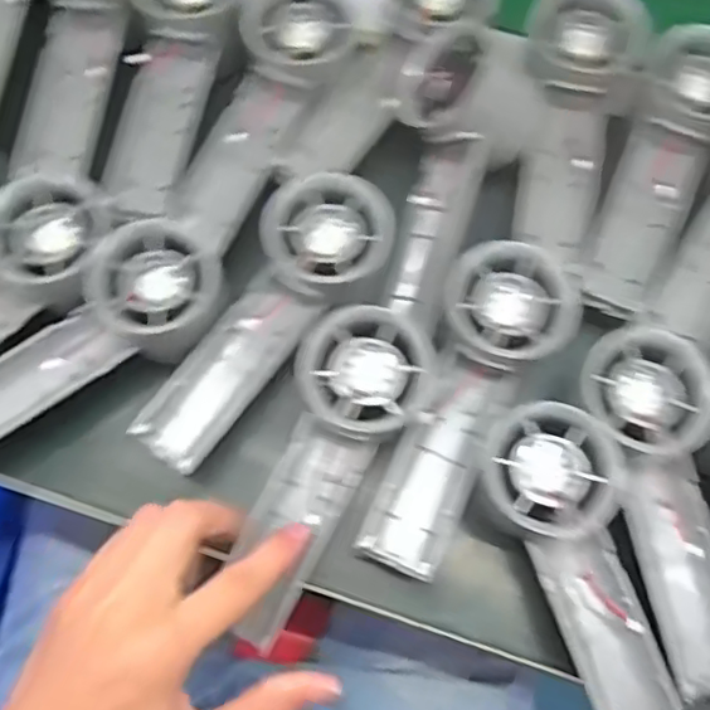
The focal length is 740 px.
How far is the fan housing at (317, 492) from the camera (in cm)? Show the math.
Edge pixels: (421, 326), (233, 632)
Actual size ≈ 16.5 cm
Size in the image = √((421 - 233)² + (632 - 326)²) = 359 px
Distance = focal length × actual size / size in the image = 740 × 16.5 / 359 = 34.0 cm
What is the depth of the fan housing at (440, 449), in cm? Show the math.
Edge pixels: (536, 244), (404, 573)
Actual size ≈ 16.5 cm
Size in the image = √((536 - 404)² + (573 - 244)²) = 354 px
Distance = focal length × actual size / size in the image = 740 × 16.5 / 354 = 34.5 cm
